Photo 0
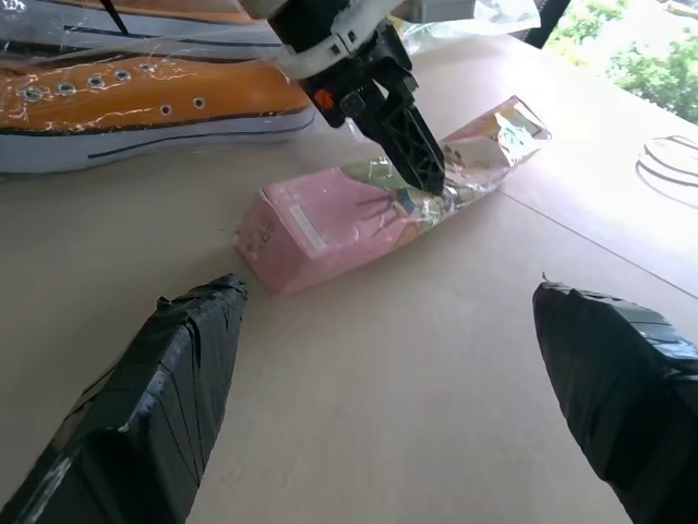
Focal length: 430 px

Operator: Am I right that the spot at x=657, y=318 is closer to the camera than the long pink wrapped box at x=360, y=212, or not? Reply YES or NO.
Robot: YES.
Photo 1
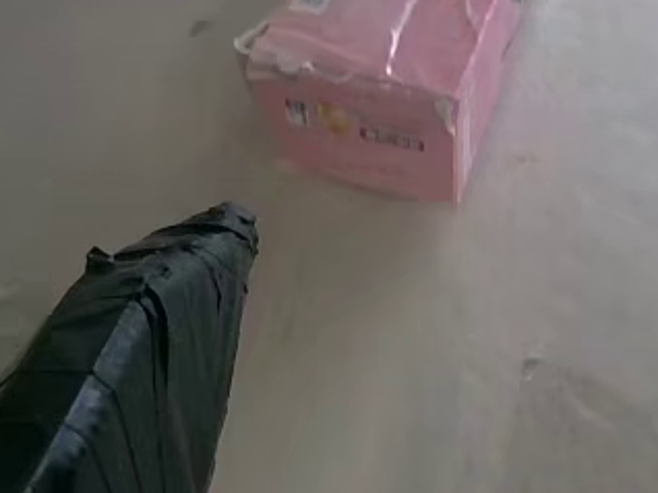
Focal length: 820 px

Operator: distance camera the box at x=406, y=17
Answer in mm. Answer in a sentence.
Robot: The box at x=406, y=17 is at a depth of 198 mm.
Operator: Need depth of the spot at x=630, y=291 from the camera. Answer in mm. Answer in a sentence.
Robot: The spot at x=630, y=291 sits 207 mm from the camera.
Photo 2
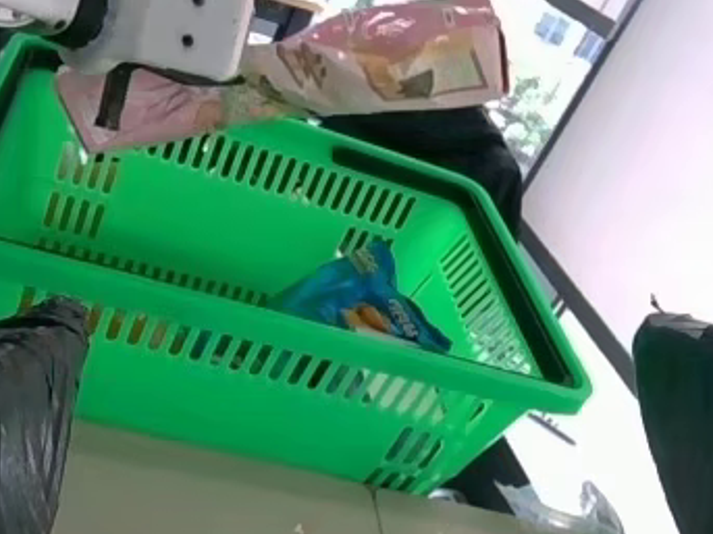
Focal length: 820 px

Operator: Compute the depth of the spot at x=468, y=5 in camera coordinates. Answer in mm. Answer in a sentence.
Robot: In this image, the depth of the spot at x=468, y=5 is roughly 405 mm.
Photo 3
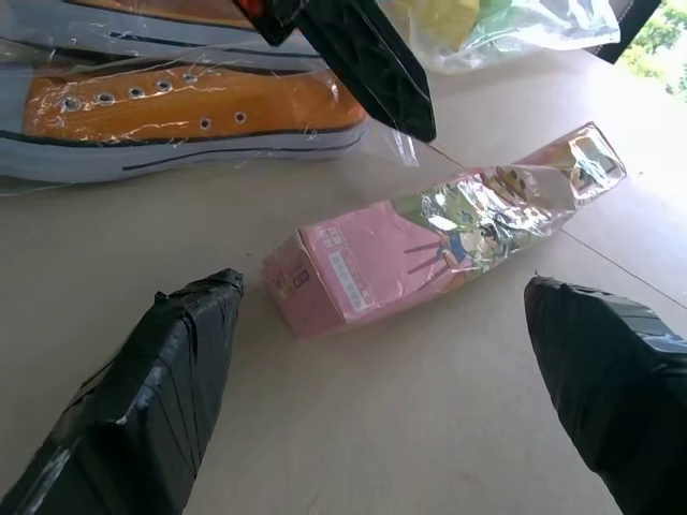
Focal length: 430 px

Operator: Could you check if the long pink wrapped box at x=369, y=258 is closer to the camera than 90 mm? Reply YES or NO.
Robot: NO.
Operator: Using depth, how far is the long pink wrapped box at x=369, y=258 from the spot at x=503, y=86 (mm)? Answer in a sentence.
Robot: The segment joining the long pink wrapped box at x=369, y=258 and the spot at x=503, y=86 has a length of 297 mm.
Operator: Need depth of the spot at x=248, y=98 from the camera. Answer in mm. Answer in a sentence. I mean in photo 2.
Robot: Looking through the camera, the spot at x=248, y=98 is about 425 mm away.
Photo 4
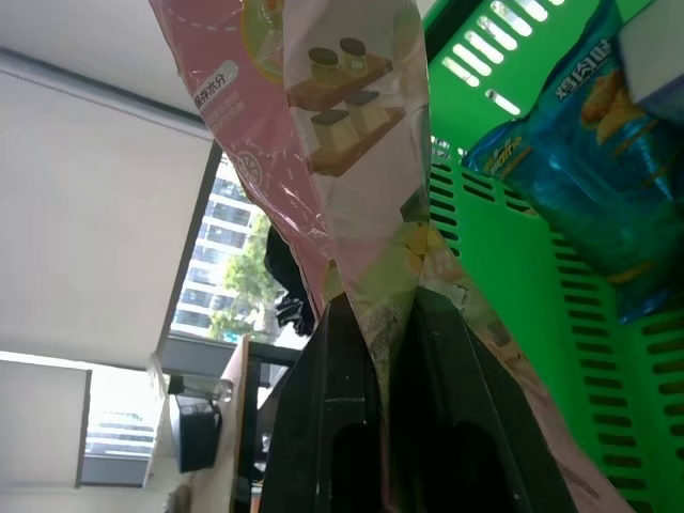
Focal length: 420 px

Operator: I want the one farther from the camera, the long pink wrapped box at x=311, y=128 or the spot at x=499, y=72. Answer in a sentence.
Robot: Of the long pink wrapped box at x=311, y=128 and the spot at x=499, y=72, the more remote from the camera is the spot at x=499, y=72.
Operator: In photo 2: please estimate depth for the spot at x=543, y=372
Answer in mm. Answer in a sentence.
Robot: Along the camera's viewing axis, the spot at x=543, y=372 is 531 mm out.
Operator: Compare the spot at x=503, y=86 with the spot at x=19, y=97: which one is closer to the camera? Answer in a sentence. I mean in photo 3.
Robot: When the spot at x=503, y=86 and the spot at x=19, y=97 are compared by distance to the camera, the closer is the spot at x=19, y=97.
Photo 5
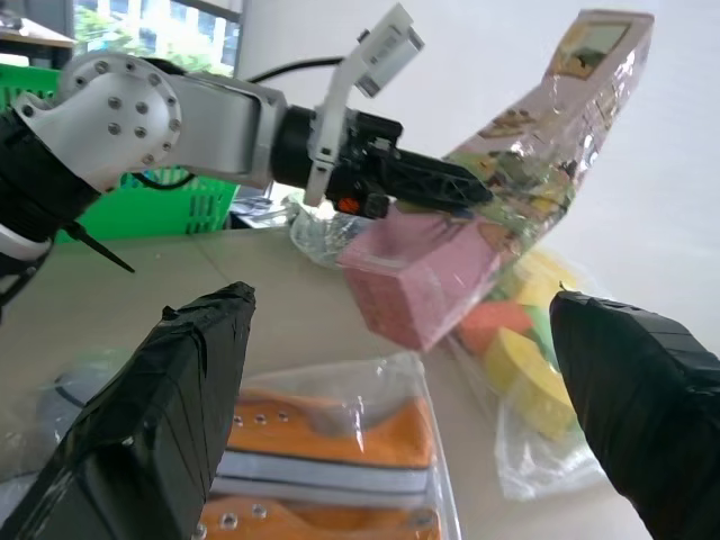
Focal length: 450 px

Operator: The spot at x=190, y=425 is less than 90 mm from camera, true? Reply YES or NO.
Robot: YES.
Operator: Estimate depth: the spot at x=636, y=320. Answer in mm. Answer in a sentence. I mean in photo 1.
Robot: Measured from the camera, the spot at x=636, y=320 is 203 mm away.
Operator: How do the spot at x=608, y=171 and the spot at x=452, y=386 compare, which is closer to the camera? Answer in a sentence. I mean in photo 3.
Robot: Of the spot at x=608, y=171 and the spot at x=452, y=386, the lower depth value goes to the spot at x=452, y=386.
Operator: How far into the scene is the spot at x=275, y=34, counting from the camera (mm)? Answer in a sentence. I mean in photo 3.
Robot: In camera coordinates, the spot at x=275, y=34 has a depth of 185 mm.
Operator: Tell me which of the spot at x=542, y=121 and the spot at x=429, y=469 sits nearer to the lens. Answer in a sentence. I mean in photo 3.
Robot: Looking at the spot at x=542, y=121 and the spot at x=429, y=469, what sits nearer the lens is the spot at x=429, y=469.
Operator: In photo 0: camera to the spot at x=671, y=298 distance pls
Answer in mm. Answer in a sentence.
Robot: The distance between the lens and the spot at x=671, y=298 is 301 mm.
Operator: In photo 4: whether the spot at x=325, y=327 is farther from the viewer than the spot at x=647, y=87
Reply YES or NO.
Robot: NO.
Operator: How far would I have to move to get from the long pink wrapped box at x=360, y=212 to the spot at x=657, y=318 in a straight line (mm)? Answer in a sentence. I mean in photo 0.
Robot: The distance from the long pink wrapped box at x=360, y=212 to the spot at x=657, y=318 is 182 mm.
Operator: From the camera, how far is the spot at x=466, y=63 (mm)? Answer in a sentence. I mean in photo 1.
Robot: The estimated depth of the spot at x=466, y=63 from the camera is 190 mm.
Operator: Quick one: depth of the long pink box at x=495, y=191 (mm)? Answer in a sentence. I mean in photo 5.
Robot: Judging by eye, the long pink box at x=495, y=191 is 276 mm from the camera.
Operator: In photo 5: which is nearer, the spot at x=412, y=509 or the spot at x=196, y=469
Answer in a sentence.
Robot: In the depth comparison of the spot at x=412, y=509 and the spot at x=196, y=469, the closer one is the spot at x=196, y=469.
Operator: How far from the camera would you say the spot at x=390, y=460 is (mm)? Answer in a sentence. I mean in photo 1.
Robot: Along the camera's viewing axis, the spot at x=390, y=460 is 186 mm out.
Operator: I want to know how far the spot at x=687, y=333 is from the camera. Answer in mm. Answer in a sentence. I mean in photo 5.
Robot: Judging by eye, the spot at x=687, y=333 is 72 mm from the camera.
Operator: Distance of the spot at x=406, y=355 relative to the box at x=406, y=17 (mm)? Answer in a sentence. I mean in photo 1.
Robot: The estimated distance from the spot at x=406, y=355 to the box at x=406, y=17 is 83 mm.
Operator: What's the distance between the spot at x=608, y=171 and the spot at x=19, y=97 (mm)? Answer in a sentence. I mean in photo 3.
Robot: Measured point to point, the spot at x=608, y=171 and the spot at x=19, y=97 are 326 mm apart.
